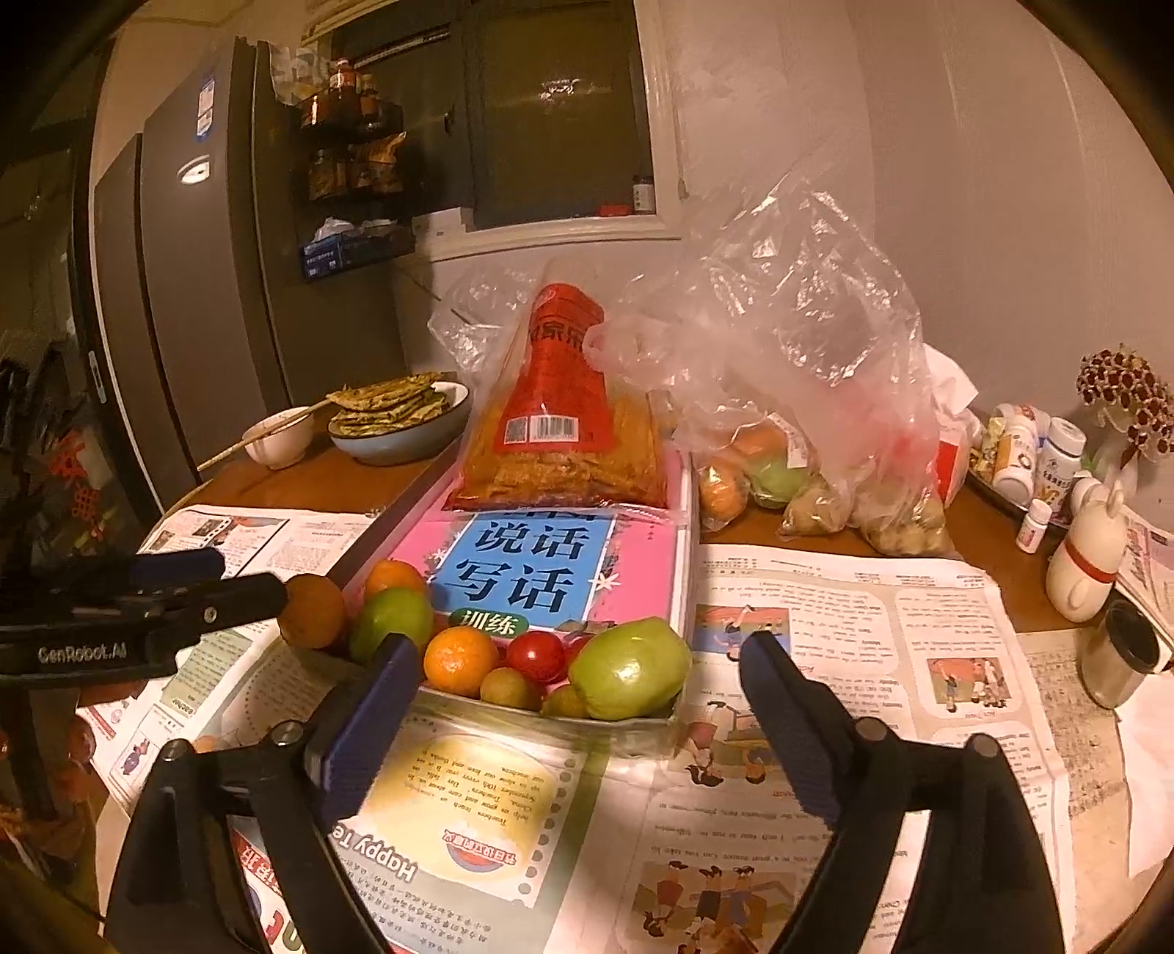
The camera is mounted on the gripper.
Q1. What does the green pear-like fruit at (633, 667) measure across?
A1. The green pear-like fruit at (633, 667) is approximately 1.8 inches in width.

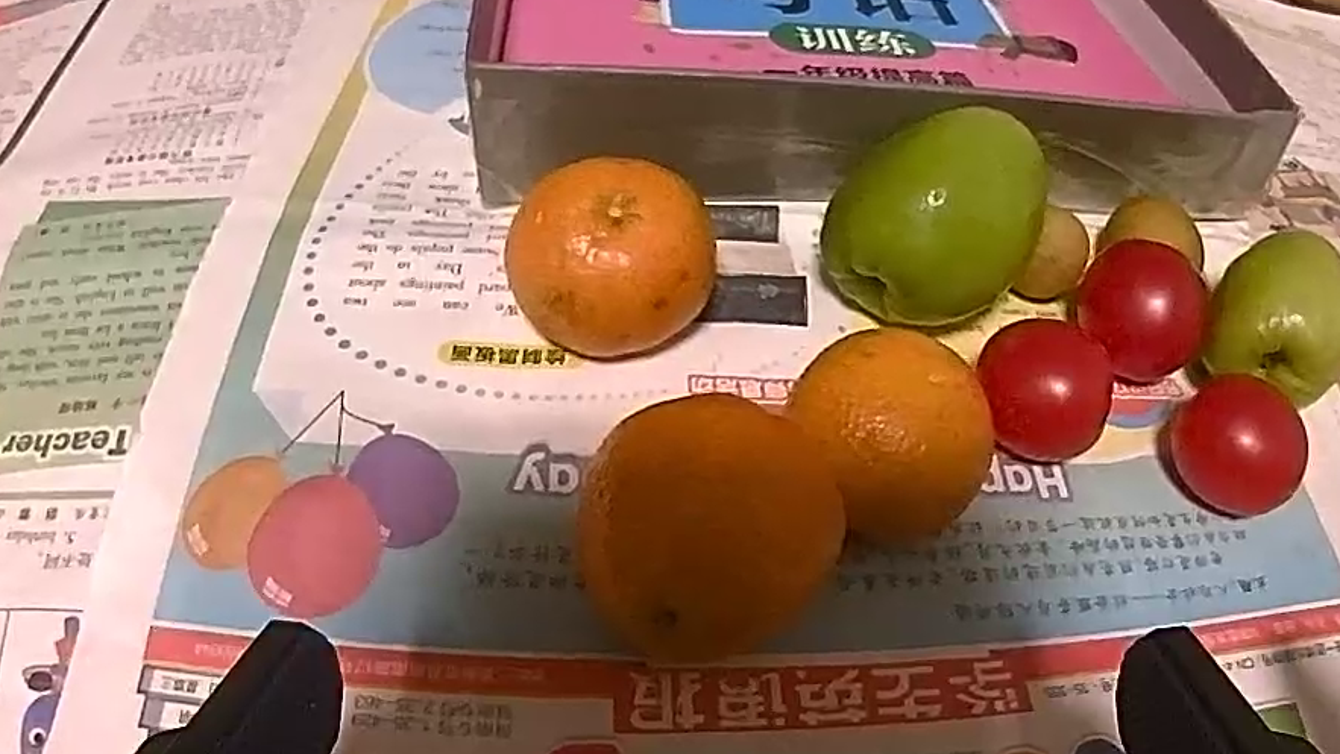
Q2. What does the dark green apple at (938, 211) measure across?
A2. The dark green apple at (938, 211) is approximately 1.6 inches in width.

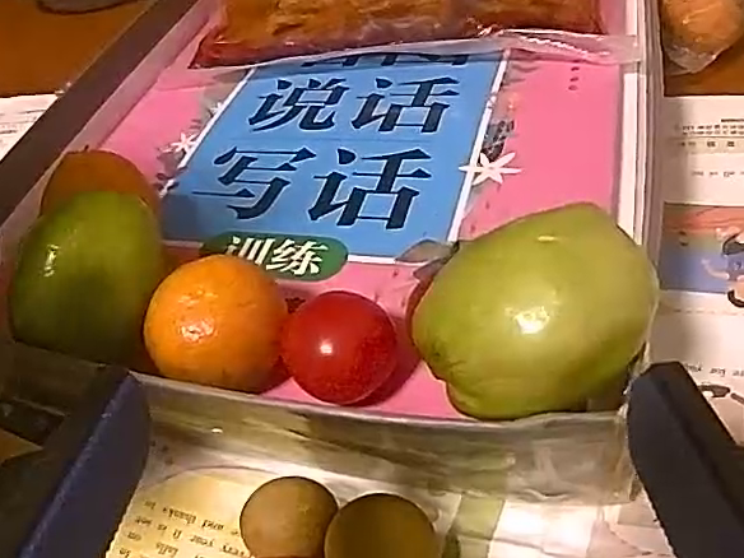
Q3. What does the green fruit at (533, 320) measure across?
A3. The green fruit at (533, 320) is approximately 1.8 inches in width.

